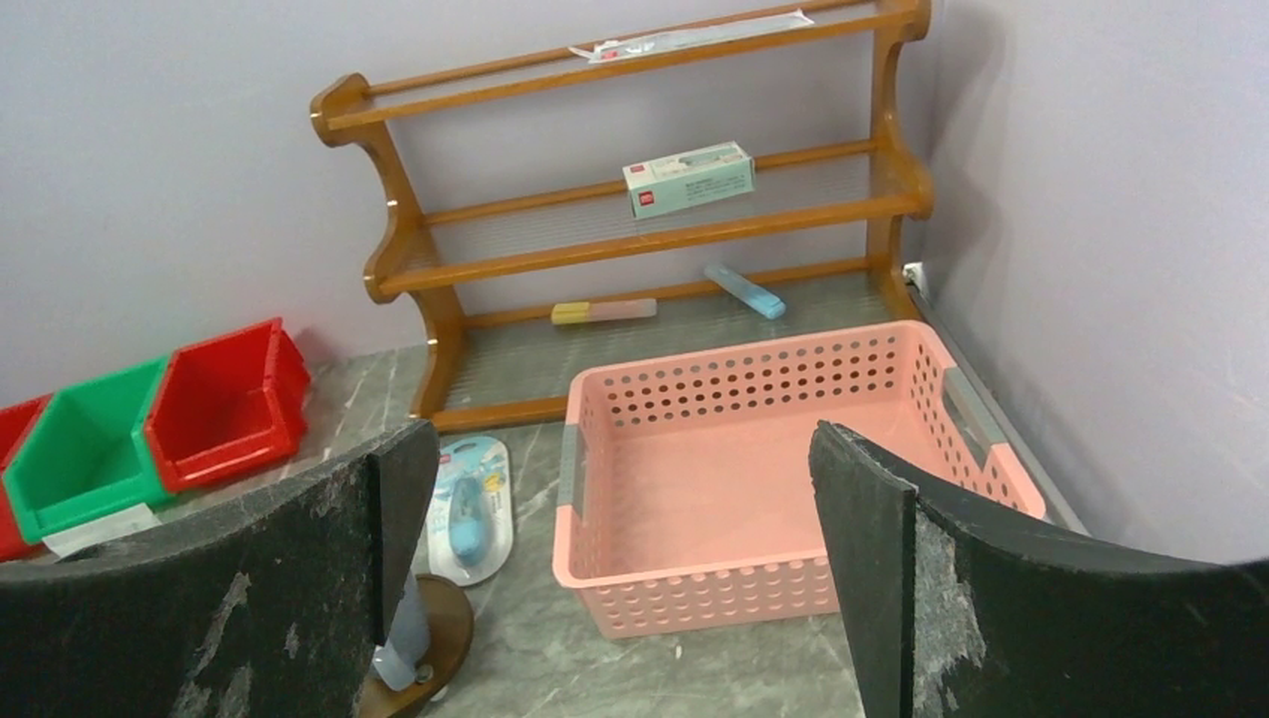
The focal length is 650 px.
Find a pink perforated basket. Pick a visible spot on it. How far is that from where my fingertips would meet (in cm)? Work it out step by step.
Where the fingertips would meet: at (621, 437), depth ~ 14.9 cm
Pink perforated basket: at (689, 542), depth ~ 49.3 cm
Forward = object depth - fingertip depth = 49.3 - 14.9 = 34.4 cm
Right of the fingertips ~ 3.8 cm
Down from the fingertips ~ 12.3 cm
Total distance = sqrt(forward**2 + right**2 + down**2) = sqrt(34.4**2 + 3.8**2 + 12.3**2) = 36.7 cm
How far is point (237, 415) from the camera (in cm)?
72.6
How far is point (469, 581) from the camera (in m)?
0.50
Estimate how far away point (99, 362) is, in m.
0.79
